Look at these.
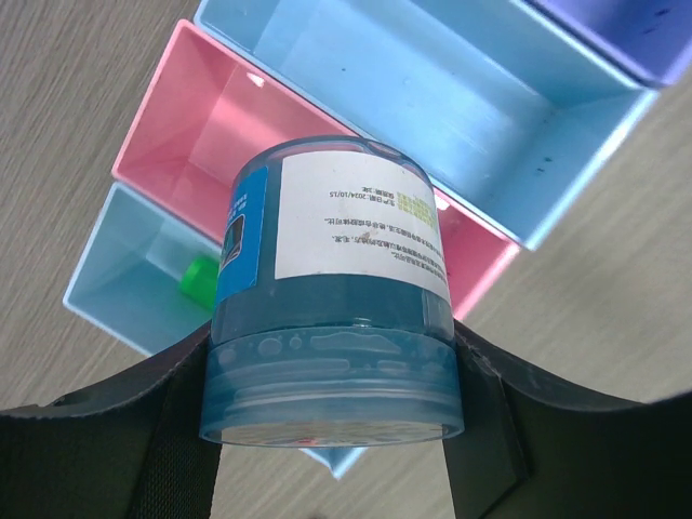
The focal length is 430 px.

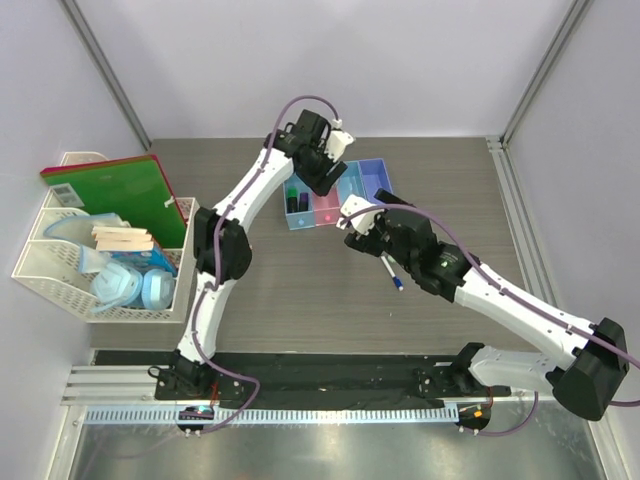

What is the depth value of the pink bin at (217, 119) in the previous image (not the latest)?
246 mm.
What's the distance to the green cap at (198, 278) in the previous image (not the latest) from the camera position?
257 mm.
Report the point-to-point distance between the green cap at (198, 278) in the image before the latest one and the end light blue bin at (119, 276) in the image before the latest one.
45 mm.
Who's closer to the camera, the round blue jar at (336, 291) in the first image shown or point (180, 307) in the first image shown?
The round blue jar at (336, 291) in the first image shown.
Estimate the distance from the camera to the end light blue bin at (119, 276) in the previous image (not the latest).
248 mm.
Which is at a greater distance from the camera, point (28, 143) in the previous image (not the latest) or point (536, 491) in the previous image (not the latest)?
Point (28, 143) in the previous image (not the latest).
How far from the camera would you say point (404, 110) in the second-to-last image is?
235 mm.
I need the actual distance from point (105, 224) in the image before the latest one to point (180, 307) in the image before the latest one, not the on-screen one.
77 mm.
